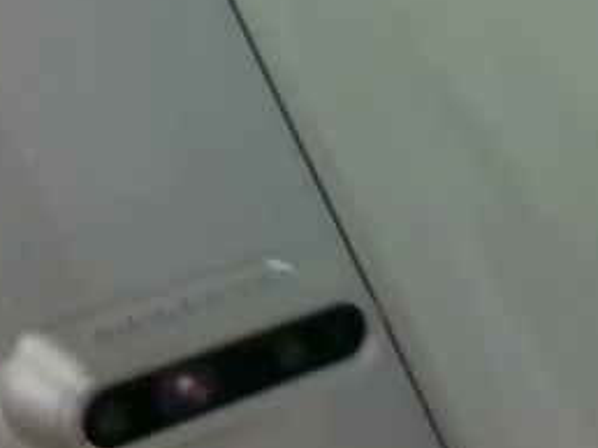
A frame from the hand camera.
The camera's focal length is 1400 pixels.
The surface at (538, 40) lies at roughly 1014 mm from the camera.
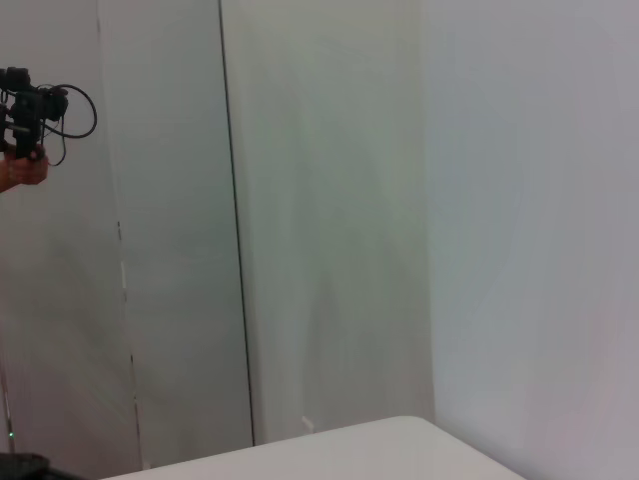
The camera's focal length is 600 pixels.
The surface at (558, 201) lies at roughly 527 mm from the camera.
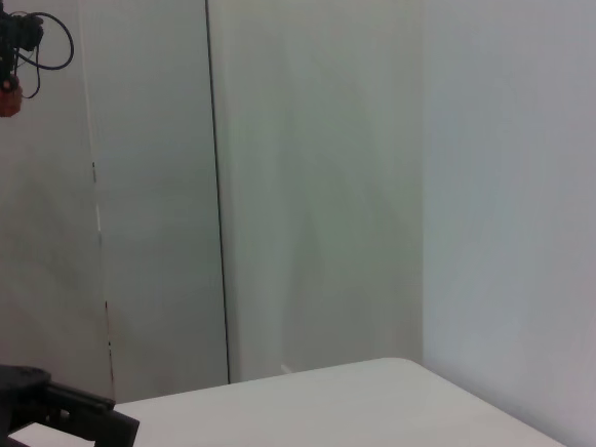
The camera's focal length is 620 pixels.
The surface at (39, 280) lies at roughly 1978 mm from the camera.
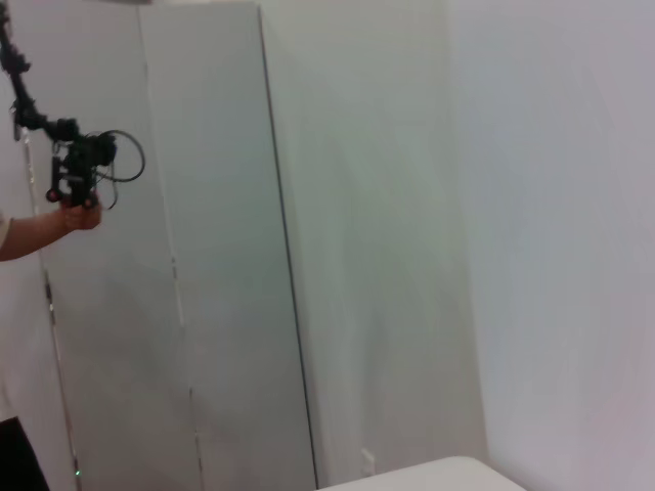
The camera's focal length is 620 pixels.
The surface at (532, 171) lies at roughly 595 mm from the camera.
